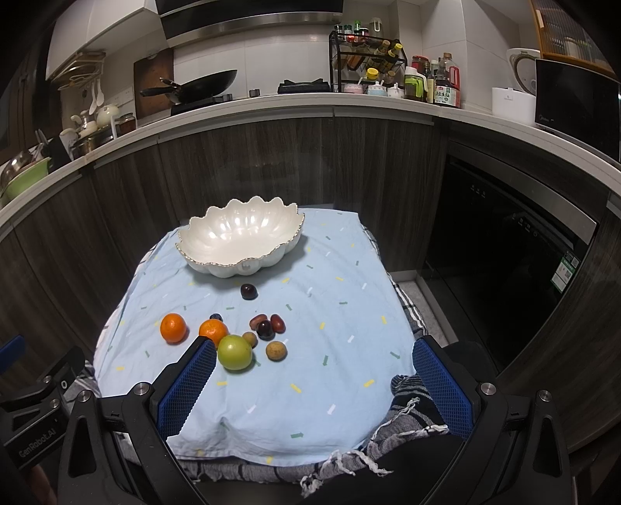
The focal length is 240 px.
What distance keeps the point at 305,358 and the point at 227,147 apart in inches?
26.18

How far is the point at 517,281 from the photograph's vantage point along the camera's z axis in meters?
0.457

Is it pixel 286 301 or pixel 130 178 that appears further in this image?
pixel 130 178

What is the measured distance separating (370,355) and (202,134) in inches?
29.82

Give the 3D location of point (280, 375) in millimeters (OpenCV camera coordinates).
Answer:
(-43, 139, 289)

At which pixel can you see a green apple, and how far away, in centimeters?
[235,352], 27.7 centimeters

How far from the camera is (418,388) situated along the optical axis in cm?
21.1

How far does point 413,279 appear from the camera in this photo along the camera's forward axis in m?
1.088

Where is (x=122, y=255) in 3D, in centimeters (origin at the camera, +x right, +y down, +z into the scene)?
(-87.4, -5.7, 83.6)

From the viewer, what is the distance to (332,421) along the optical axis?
237mm

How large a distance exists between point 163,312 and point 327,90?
895 mm

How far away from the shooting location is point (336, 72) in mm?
914

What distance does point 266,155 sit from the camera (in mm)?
689

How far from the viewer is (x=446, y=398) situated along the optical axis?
71 millimetres

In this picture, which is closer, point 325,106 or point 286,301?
point 286,301

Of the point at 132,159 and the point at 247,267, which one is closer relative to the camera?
the point at 247,267

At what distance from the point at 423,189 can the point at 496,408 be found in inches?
35.39

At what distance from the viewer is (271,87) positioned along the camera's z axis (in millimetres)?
963
